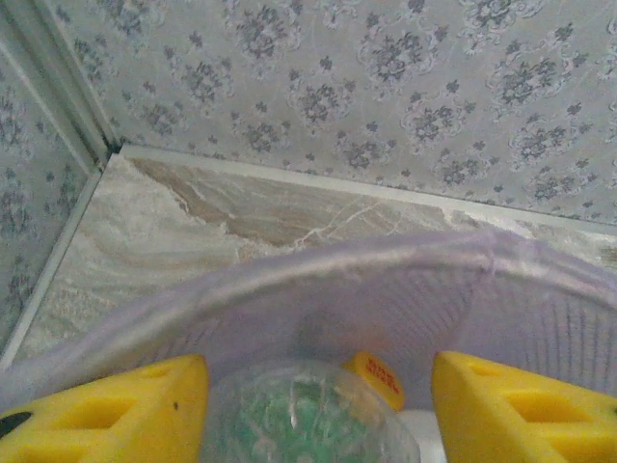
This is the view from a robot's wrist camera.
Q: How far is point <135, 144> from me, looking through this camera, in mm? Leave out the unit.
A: 452
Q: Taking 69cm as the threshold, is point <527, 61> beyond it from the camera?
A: No
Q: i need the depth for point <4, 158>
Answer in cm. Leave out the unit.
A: 33.7
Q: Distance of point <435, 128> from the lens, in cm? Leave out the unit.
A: 38.6
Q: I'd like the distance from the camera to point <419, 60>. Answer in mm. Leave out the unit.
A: 322
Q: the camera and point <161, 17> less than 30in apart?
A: Yes
